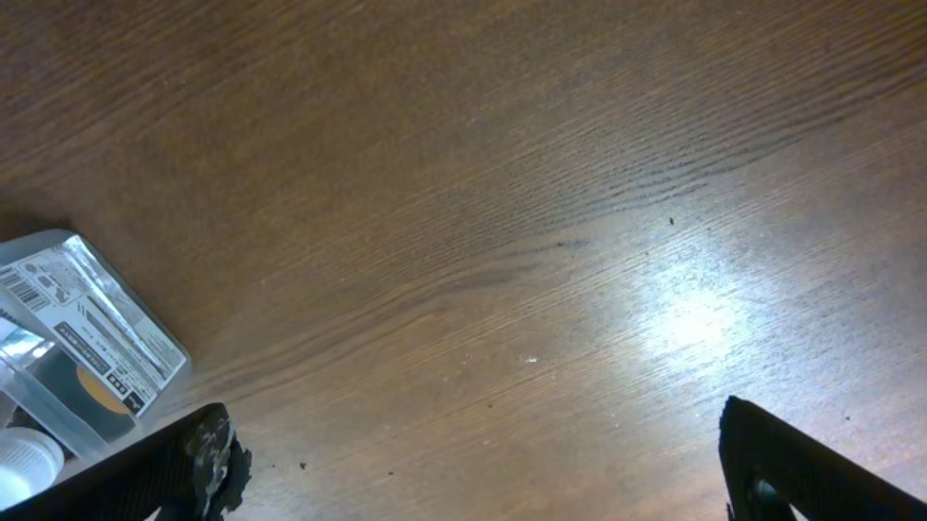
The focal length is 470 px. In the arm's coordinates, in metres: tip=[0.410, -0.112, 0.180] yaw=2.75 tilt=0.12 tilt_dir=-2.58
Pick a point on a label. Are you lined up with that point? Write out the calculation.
Label: pixel (63, 287)
Spot straight below the gripper: (438, 213)
Gap right in the picture: about -0.185 m
Gap up in the picture: about -0.024 m
Picture right, in the arm's axes = (cos(yaw), sin(yaw)) = (cos(2.75), sin(2.75)) = (-0.924, 0.382)
Picture up, in the arm's axes = (-sin(yaw), cos(yaw)) = (-0.382, -0.924)
Move = gap right * picture right + gap up * picture up = -0.185 * (-0.924, 0.382) + (-0.024) * (-0.382, -0.924) = (0.180, -0.048) m
Target = tip + move = (0.410, -0.112) + (0.180, -0.048) = (0.590, -0.160) m
Distance to move = sqrt(0.180^2 + (-0.048)^2) = 0.186 m
Lined up (within 0.02 m)? 0.186 >= 0.02, so no
